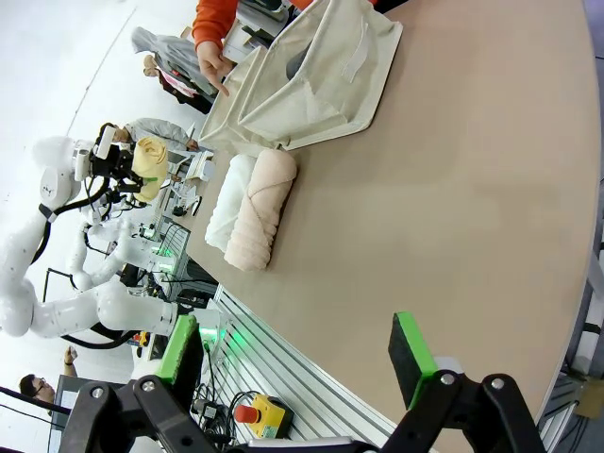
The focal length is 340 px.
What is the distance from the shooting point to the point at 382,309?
0.343 metres

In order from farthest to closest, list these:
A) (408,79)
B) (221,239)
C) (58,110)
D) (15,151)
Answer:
(58,110)
(15,151)
(221,239)
(408,79)

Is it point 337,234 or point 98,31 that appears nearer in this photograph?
point 337,234

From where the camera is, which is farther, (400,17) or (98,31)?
(98,31)

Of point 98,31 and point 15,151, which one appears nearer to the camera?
point 15,151

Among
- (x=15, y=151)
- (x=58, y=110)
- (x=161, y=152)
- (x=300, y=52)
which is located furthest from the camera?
(x=58, y=110)

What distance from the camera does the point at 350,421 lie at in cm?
50.3

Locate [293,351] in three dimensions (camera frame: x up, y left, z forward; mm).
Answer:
(-254, 21, 708)

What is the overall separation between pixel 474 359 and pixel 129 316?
2.988 ft

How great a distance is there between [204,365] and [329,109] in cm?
88.0

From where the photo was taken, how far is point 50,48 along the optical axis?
387.4 cm

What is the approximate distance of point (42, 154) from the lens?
25.55 inches

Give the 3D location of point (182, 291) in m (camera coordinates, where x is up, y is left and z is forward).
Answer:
(-0.359, 0.747, 2.019)

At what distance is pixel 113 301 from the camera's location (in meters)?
0.844

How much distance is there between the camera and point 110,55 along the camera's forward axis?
4.541 metres

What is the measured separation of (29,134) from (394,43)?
5.551m

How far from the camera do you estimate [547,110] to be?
0.239m

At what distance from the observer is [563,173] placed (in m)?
0.217

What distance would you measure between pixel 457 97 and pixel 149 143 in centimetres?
68.0

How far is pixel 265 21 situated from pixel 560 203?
2.335 m

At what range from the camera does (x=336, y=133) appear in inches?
20.41

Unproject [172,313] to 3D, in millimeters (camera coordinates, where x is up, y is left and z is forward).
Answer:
(-246, 400, 977)

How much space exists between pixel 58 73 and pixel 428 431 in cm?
613.9
